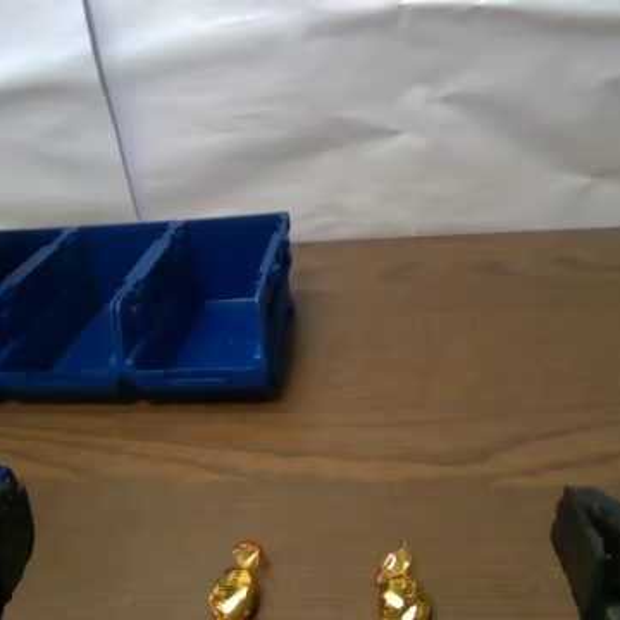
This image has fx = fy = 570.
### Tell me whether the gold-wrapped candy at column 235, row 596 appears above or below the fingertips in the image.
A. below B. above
A. below

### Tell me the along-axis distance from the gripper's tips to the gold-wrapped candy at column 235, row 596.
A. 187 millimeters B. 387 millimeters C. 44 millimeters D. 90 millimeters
D. 90 millimeters

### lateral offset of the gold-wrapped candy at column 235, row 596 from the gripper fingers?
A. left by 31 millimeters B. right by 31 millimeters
A. left by 31 millimeters

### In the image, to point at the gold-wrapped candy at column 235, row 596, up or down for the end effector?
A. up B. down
B. down

